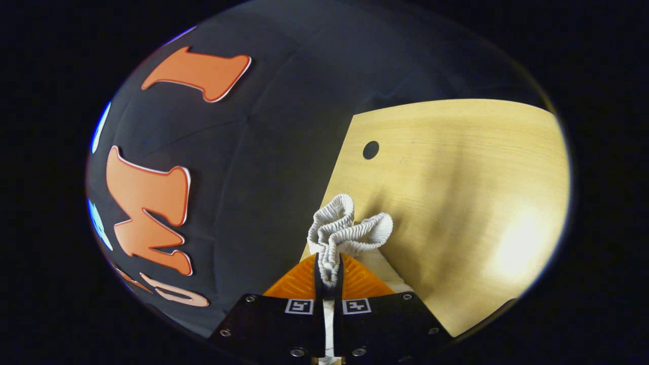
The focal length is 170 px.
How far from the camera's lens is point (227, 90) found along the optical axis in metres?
0.263

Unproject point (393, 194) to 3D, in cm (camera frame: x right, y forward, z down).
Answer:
(9.9, 22.2, 1.4)

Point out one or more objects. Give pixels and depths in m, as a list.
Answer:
- bunched elastic waistband (345, 228): 0.152 m

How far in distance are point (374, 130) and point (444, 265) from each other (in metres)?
0.308

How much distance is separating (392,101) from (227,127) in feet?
1.556

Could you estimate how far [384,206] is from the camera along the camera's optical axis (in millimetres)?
231

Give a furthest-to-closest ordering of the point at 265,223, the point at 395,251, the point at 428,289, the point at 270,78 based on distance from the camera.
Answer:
the point at 265,223
the point at 270,78
the point at 395,251
the point at 428,289

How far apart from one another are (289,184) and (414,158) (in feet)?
1.105

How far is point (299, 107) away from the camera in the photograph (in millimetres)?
394

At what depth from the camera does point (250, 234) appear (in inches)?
16.36

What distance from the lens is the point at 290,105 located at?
0.375 metres

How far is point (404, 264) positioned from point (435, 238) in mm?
53

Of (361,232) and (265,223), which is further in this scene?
(265,223)

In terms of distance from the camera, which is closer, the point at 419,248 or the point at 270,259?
the point at 419,248

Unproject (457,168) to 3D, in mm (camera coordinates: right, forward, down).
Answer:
(155, 144, -25)

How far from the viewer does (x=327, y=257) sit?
113 mm

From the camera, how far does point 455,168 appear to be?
14.6cm

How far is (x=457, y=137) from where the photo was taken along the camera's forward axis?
14.7 cm
